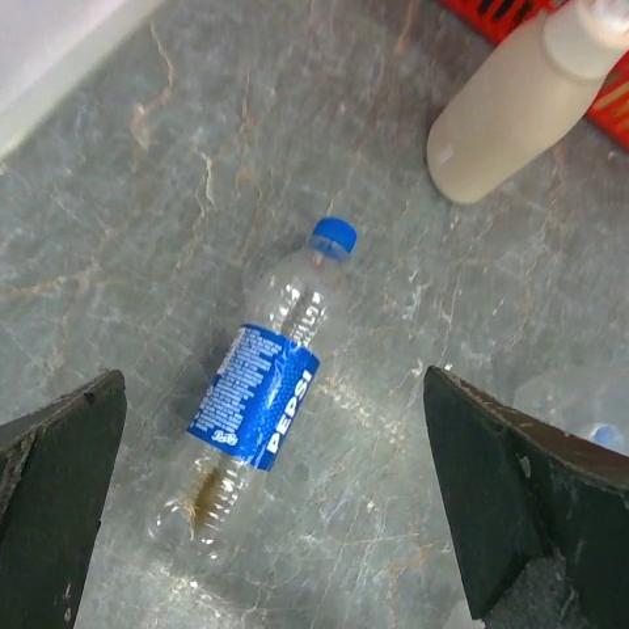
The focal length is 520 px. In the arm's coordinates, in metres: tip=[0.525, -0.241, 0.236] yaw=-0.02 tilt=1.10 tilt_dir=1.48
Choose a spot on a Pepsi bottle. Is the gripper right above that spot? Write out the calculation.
Pepsi bottle: pixel (260, 393)
Spot straight below the gripper: (239, 411)
Gap right in the picture ~ 0.012 m
Gap up in the picture ~ 0.010 m
Picture right, in the arm's axes = (cos(yaw), sin(yaw)) = (cos(-0.02), sin(-0.02)) = (1.000, -0.020)
Picture up, in the arm's axes = (-sin(yaw), cos(yaw)) = (0.020, 1.000)
Move = gap right * picture right + gap up * picture up = 0.012 * (1.000, -0.020) + 0.010 * (0.020, 1.000) = (0.012, 0.010) m
Goal = tip + move = (0.525, -0.241) + (0.012, 0.010) = (0.537, -0.231) m
Length of the move = sqrt(0.012**2 + 0.010**2) = 0.016 m
Lined up (within 0.02 m)? 0.016 < 0.02, so yes
